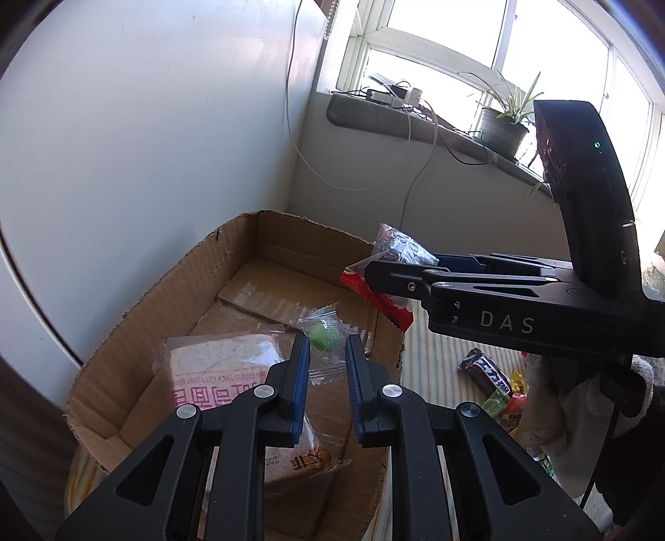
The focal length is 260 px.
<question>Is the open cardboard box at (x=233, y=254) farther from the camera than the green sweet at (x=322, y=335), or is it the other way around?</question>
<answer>the open cardboard box</answer>
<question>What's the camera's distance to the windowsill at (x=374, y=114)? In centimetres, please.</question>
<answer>~50.1 cm</answer>
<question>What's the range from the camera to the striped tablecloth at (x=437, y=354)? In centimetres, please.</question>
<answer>~24.1 cm</answer>
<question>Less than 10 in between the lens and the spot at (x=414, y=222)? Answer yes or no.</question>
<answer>no</answer>
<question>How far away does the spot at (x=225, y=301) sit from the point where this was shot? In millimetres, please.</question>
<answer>~229 mm</answer>
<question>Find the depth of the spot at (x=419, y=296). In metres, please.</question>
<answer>~0.125 m</answer>
